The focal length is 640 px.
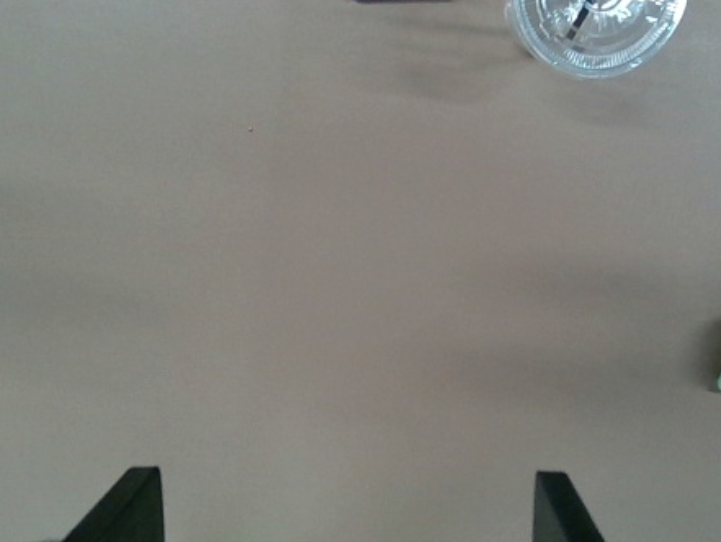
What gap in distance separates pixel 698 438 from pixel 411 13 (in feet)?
1.508

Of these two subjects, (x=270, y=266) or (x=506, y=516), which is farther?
(x=506, y=516)

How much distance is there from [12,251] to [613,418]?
551 millimetres

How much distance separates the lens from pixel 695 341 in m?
0.547

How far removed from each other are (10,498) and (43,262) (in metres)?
0.244

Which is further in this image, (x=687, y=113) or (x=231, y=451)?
(x=231, y=451)

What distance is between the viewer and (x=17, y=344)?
0.576 m

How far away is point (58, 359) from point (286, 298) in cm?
21.5

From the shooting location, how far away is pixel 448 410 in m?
0.577

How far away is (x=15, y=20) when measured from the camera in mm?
496

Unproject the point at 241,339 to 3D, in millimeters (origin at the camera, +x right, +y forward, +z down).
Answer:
(-104, 565, 60)

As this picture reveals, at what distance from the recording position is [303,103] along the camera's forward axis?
1.653ft

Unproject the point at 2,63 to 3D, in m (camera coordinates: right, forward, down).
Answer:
(-0.280, 0.505, -0.163)

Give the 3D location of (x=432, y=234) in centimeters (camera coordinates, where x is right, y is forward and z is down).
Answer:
(6.1, 53.0, -3.0)

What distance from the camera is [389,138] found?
50.9cm

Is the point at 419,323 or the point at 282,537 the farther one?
the point at 282,537

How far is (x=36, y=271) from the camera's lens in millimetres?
555

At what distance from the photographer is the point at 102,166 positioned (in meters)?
0.526

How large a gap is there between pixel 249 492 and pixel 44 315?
0.806ft

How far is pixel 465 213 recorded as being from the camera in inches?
20.63

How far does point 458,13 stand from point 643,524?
1.655ft
